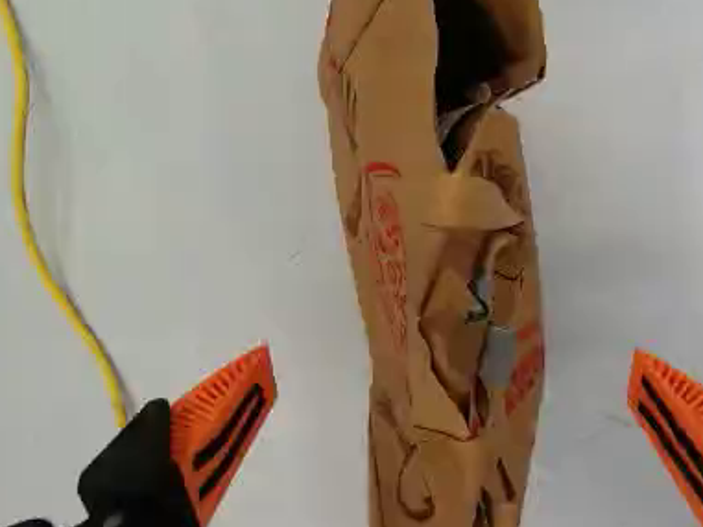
Operator: Tell me the distance between the spot at (576, 210) and the spot at (154, 253). Use cm. A rough figure will do. Say it as you would aloud.
Robot: forty-eight centimetres
Operator: Measure the spot at (606, 304) to the spot at (318, 406), straight line. Use cm. A rough figure will do. Say it as you would aloud.
Robot: thirty-five centimetres
Operator: How much distance separates the camera from the spot at (606, 304) in cm? A rough figure will do. Say it as you would aloud.
Robot: forty-two centimetres
